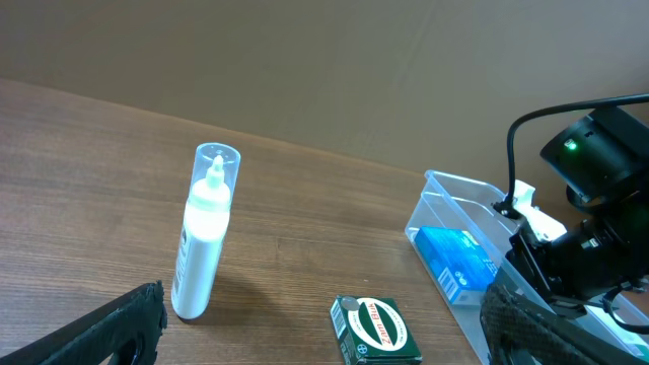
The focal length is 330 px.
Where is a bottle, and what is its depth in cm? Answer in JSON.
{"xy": [206, 219], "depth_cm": 21.8}
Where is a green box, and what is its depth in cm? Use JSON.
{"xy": [370, 329], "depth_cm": 28.1}
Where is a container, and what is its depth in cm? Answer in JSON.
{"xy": [453, 207], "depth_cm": 39.6}
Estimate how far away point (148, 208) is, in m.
0.357
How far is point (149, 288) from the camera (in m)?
0.089
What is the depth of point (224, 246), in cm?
34.4
